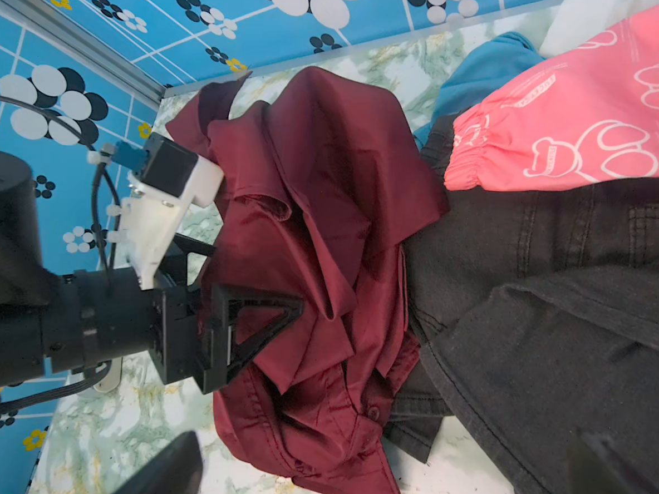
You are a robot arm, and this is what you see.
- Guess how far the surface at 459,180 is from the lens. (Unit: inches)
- 9.8 inches.
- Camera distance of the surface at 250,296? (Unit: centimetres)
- 26.5 centimetres.
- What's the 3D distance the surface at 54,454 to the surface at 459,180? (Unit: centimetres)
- 71.7 centimetres.
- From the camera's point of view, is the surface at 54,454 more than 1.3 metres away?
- No.
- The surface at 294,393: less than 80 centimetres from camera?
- Yes.
